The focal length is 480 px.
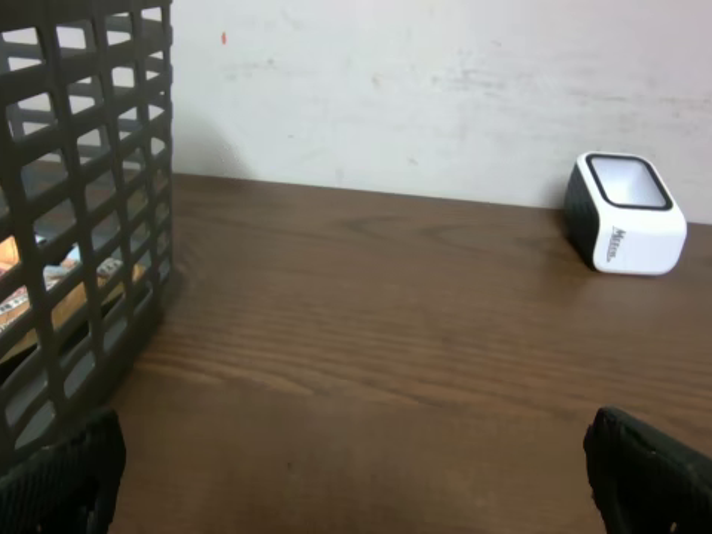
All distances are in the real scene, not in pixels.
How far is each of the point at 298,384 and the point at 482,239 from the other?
286 millimetres

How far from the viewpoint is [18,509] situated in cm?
7.1

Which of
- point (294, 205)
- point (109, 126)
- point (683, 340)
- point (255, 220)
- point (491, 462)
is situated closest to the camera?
point (109, 126)

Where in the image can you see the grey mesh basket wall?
(80, 177)

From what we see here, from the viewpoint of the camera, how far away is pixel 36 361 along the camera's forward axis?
0.215 m

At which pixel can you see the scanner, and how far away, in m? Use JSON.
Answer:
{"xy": [626, 218], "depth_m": 0.452}

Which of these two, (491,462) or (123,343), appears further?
(123,343)

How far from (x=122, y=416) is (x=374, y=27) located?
0.447m

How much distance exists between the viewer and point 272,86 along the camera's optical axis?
1.829 feet

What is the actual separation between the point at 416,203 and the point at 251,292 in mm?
263

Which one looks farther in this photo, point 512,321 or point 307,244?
point 307,244

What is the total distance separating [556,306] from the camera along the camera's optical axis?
1.396 feet

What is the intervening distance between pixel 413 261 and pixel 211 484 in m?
0.280

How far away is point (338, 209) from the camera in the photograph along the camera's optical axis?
0.558 metres

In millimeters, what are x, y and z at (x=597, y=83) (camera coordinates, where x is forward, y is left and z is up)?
(530, -266, 202)

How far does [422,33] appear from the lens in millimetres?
518

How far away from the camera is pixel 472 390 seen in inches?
13.07

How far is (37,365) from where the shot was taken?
217 millimetres

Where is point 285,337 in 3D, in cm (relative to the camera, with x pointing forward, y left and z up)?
(36.4, 5.3, -5.3)
